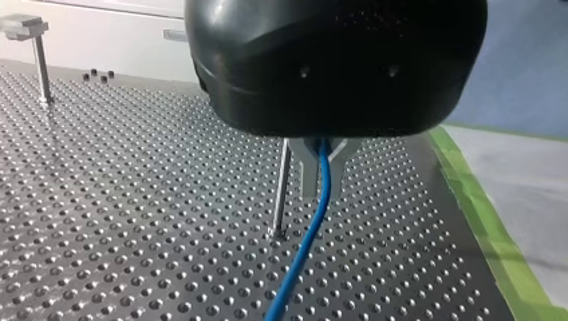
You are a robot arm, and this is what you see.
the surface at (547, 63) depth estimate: 92.2 cm.
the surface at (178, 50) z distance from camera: 113.8 cm.
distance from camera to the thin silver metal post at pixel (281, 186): 35.3 cm.
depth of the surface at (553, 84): 88.4 cm.
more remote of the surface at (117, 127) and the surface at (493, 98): The surface at (493, 98).
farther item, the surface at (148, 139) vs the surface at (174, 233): The surface at (148, 139).
